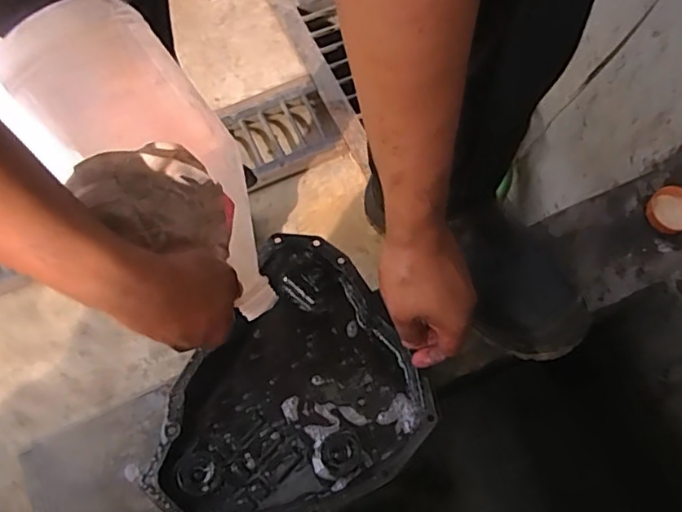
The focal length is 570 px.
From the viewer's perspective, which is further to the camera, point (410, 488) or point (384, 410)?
point (410, 488)

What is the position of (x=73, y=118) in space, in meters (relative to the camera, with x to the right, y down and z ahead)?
(-0.190, -0.097, 0.418)

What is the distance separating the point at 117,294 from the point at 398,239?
8.04 inches

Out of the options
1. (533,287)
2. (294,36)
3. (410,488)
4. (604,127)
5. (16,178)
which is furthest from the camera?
(294,36)

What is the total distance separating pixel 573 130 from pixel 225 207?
0.64 metres

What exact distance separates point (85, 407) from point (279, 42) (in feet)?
3.01

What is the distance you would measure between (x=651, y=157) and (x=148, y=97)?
63.4 cm

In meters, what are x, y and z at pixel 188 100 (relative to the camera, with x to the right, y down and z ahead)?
(-0.122, -0.123, 0.469)

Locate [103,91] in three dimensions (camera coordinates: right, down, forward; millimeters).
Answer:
(-170, -117, 422)

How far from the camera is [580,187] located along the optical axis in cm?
91.8

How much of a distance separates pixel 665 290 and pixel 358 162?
73.7 centimetres

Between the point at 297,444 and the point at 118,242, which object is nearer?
the point at 118,242

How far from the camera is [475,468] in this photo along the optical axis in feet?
3.59

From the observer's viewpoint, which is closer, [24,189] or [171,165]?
[24,189]

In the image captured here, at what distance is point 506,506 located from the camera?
41.50 inches

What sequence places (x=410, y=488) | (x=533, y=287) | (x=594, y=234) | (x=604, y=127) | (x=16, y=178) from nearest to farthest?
(x=16, y=178) → (x=533, y=287) → (x=594, y=234) → (x=604, y=127) → (x=410, y=488)

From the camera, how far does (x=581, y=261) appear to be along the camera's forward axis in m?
0.65

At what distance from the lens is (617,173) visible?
827 mm

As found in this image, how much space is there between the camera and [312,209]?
123.9 cm

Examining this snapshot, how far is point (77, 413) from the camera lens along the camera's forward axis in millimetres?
1079

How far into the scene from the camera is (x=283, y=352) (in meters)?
0.68

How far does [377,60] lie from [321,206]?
894mm

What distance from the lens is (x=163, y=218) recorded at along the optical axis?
411mm
